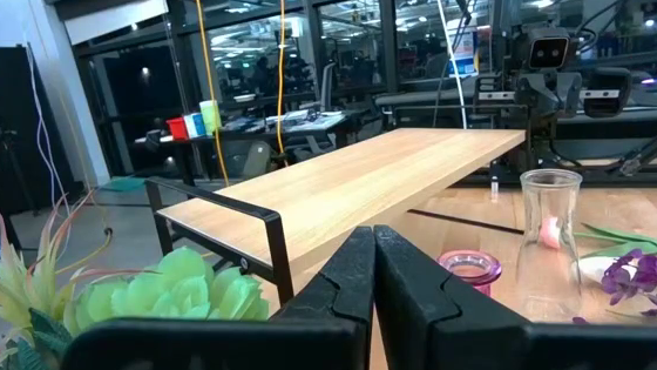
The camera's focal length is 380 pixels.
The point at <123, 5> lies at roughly 384.9 centimeters from the camera.
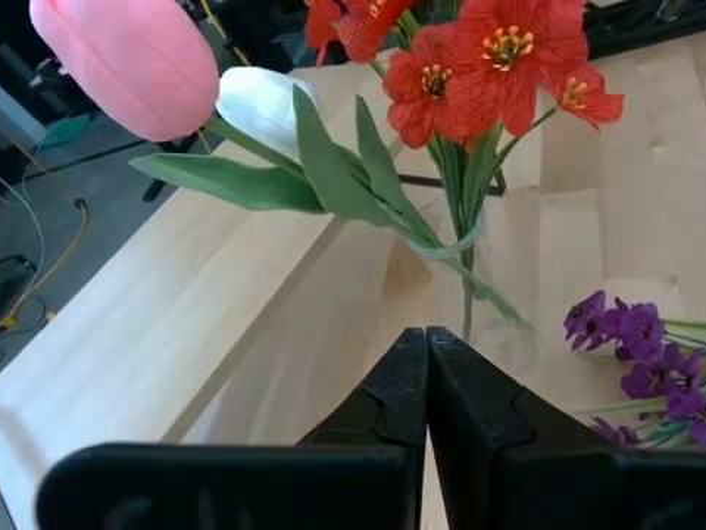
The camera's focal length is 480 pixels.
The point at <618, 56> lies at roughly 51.5 centimeters from the camera.
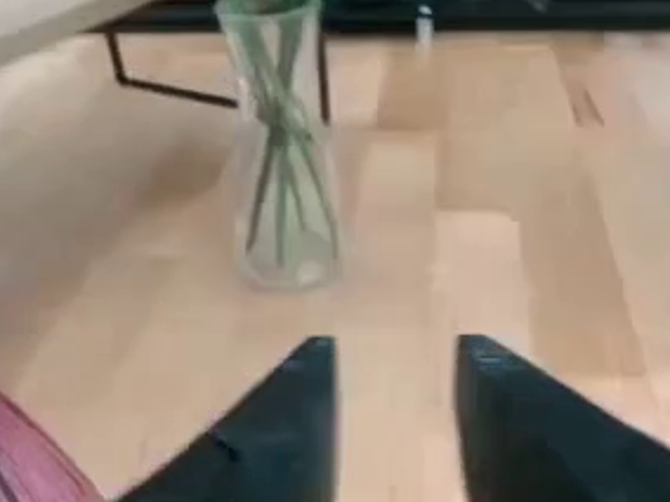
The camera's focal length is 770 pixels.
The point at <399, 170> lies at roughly 50.0 centimeters from the camera.
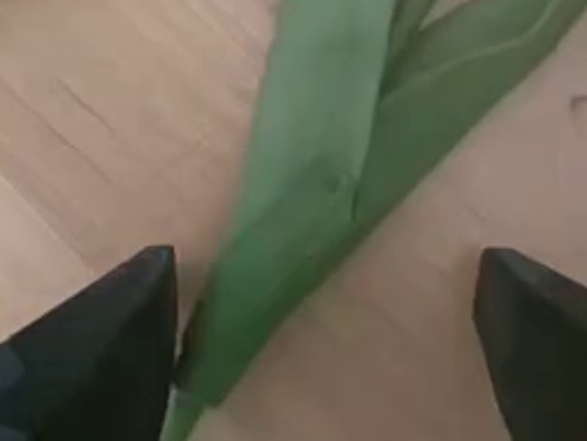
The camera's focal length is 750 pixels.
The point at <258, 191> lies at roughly 9.8 centimeters from the camera.
